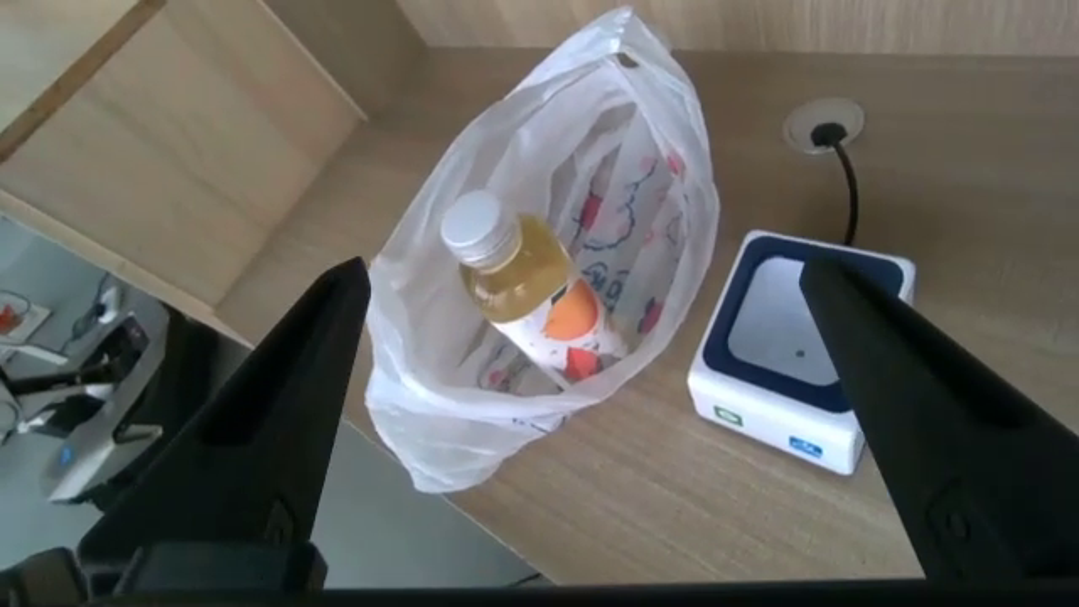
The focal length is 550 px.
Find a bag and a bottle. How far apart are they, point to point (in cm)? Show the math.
Bag: at (422, 420), depth ≈ 38.6 cm
Bottle: at (513, 268), depth ≈ 29.3 cm
Gap across the image ≈ 12.2 cm
Depth gap = 38.6 − 29.3 = 9.3 cm
Distance = √(gap across the image² + depth gap²) = √(12.2² + 9.3²) = 15.3 cm
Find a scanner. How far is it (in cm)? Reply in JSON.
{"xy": [793, 365], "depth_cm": 29.9}
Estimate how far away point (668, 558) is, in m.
0.33
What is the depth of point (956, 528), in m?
0.07
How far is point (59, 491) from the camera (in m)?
1.58
